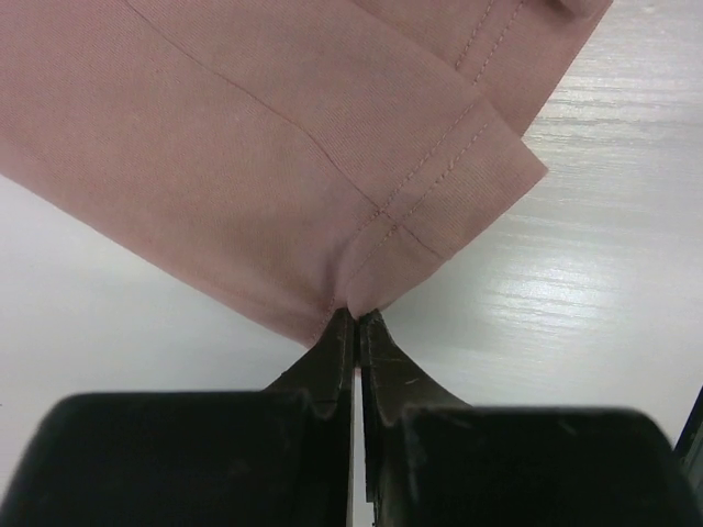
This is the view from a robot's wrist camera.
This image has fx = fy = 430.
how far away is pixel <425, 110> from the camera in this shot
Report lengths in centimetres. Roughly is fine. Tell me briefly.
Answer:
The depth of pixel <425, 110> is 12 centimetres.
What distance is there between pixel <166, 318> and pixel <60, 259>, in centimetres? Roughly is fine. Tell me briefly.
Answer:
Measured in 3D, the distance from pixel <166, 318> to pixel <60, 259> is 5 centimetres.
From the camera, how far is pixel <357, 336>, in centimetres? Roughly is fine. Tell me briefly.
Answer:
From the viewpoint of this photo, pixel <357, 336> is 12 centimetres away.
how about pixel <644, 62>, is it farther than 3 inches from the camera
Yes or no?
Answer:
Yes.
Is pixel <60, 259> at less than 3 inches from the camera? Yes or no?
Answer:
No.
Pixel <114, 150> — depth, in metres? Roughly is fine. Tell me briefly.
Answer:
Pixel <114, 150> has a depth from the camera of 0.14 metres.
